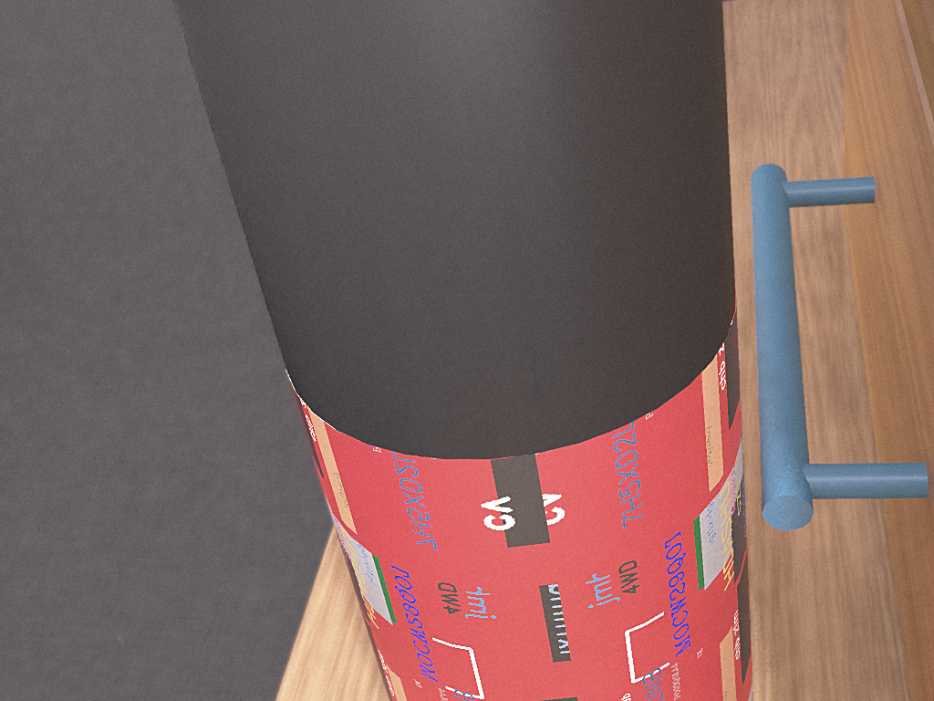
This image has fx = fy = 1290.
<question>Find the depth of the spot at pixel (327, 26).
A. 17.3 cm
B. 12.3 cm
C. 8.7 cm</question>
<answer>A. 17.3 cm</answer>
<question>Could you check if the spot at pixel (640, 44) is closer to the camera than 24 cm?
A. No
B. Yes</question>
<answer>B. Yes</answer>
<question>How far would I have to move to get from the spot at pixel (809, 470) to the spot at pixel (640, 44) in a straight line?
A. 13.7 cm
B. 7.6 cm</question>
<answer>A. 13.7 cm</answer>
<question>The spot at pixel (202, 159) is how far from the spot at pixel (327, 26)?
A. 784.5 cm
B. 1401.6 cm
C. 439.1 cm
D. 245.8 cm</question>
<answer>D. 245.8 cm</answer>
<question>What is the depth separation between the spot at pixel (809, 470) and the spot at pixel (202, 159), the farther of the two?
A. 490.5 cm
B. 226.6 cm</question>
<answer>B. 226.6 cm</answer>
<question>Tell me the distance from the viewpoint to the spot at pixel (170, 43).
A. 431.4 cm
B. 307.6 cm
C. 605.1 cm</question>
<answer>B. 307.6 cm</answer>
